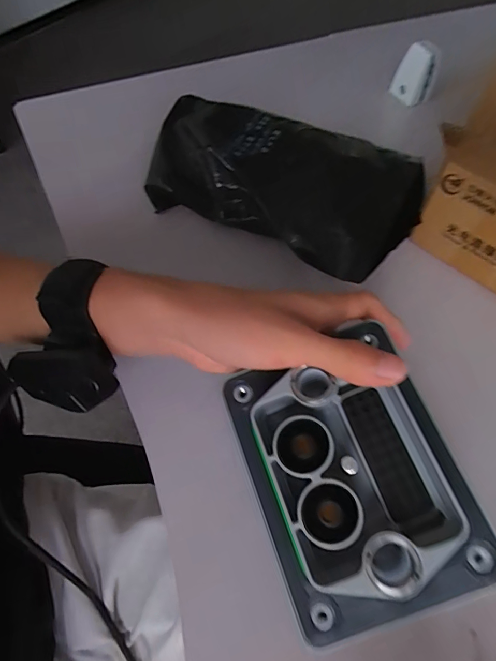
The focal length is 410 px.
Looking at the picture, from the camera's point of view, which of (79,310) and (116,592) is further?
(116,592)

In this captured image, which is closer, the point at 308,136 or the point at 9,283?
the point at 9,283

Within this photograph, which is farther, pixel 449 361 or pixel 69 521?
pixel 449 361

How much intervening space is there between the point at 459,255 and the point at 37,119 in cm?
49.7

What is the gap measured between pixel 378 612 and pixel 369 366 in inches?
4.86

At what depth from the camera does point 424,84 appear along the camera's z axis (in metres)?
0.507

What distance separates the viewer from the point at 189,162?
38.2cm

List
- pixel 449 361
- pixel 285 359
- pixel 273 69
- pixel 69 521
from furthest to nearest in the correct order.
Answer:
pixel 273 69 > pixel 449 361 > pixel 69 521 > pixel 285 359

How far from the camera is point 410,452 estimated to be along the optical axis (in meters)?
0.223

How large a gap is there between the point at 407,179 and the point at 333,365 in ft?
0.711

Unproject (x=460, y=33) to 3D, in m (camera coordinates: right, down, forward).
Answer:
(0.344, -0.483, 0.663)

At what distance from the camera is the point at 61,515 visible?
353 millimetres

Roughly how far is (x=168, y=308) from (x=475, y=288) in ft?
0.925

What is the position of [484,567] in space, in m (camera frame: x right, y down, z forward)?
(0.120, 0.120, 0.206)

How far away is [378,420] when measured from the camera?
0.837 ft

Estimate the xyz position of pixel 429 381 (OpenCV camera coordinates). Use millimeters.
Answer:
(177, 50, 397)

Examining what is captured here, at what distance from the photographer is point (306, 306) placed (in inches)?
9.22

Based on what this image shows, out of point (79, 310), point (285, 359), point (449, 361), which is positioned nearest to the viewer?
point (285, 359)

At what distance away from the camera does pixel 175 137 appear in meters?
0.394

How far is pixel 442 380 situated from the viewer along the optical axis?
1.292 feet

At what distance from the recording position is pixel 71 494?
37.7 cm

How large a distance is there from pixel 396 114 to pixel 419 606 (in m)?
0.556

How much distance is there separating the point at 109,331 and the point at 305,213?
189 mm
